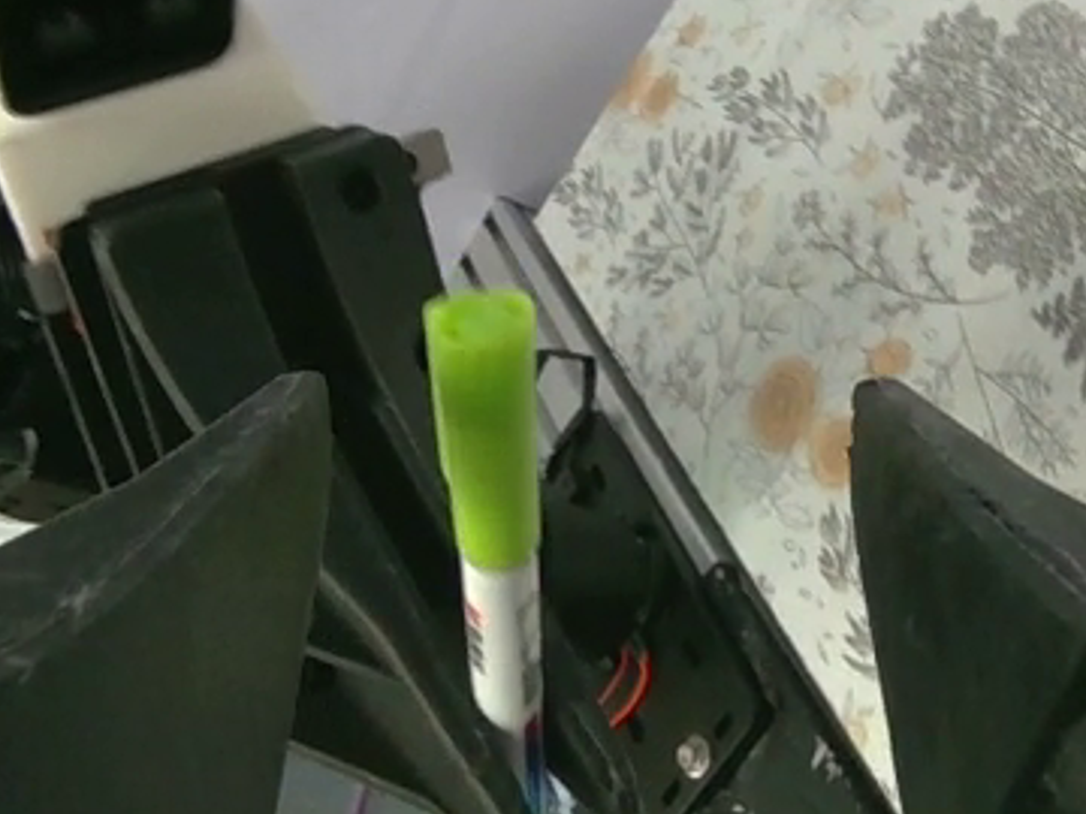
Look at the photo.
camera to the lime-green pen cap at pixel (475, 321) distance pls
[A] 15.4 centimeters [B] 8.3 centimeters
A
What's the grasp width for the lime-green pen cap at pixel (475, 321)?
1.2 centimeters
